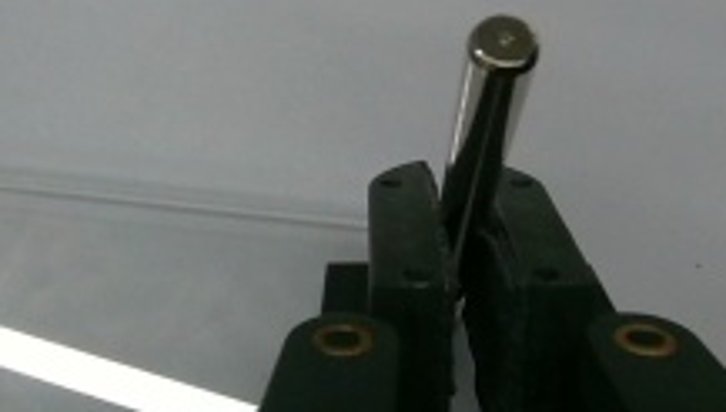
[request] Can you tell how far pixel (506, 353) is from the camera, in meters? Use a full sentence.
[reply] Pixel (506, 353) appears at a camera distance of 0.077m.
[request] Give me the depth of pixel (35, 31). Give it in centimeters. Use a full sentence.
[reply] In camera coordinates, pixel (35, 31) has a depth of 14.7cm.
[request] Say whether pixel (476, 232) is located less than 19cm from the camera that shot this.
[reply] Yes
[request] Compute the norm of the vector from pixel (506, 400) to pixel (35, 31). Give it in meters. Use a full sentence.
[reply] Pixel (506, 400) and pixel (35, 31) are 0.121m apart.
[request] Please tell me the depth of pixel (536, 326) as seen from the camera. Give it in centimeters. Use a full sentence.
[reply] From where the picture was taken, pixel (536, 326) is about 7.3cm away.
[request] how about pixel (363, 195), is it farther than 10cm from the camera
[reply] Yes
